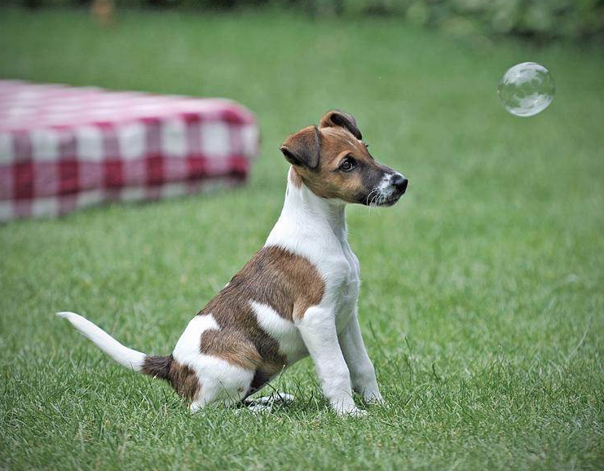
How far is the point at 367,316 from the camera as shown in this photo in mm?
5223

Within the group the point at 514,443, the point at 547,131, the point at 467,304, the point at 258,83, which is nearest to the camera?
the point at 514,443

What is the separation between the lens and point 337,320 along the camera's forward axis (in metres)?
3.57

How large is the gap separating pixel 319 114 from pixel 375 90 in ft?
5.84

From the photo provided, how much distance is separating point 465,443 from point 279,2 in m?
16.1

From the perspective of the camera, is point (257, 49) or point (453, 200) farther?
point (257, 49)

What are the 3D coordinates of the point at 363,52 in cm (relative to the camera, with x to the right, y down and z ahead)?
(106, -312, 1485)

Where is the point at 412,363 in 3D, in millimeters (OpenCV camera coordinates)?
(548, 635, 4332)

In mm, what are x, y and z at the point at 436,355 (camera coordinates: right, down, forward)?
(687, 614, 4449)

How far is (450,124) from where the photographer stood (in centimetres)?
1146

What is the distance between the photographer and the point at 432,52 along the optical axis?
1478 cm

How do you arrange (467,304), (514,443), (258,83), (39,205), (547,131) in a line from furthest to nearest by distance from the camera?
(258,83), (547,131), (39,205), (467,304), (514,443)

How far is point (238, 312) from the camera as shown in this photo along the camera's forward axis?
11.6 feet

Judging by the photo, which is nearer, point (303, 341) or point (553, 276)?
point (303, 341)

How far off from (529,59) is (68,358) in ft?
36.7

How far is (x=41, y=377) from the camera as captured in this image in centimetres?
410

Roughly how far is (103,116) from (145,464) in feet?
18.3

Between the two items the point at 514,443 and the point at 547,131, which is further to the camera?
the point at 547,131

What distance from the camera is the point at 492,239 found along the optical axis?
6874 mm

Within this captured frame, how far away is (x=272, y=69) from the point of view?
14.3m

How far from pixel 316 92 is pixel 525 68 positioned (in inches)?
346

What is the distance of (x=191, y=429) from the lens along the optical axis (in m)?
3.35

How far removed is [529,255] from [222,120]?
337 cm
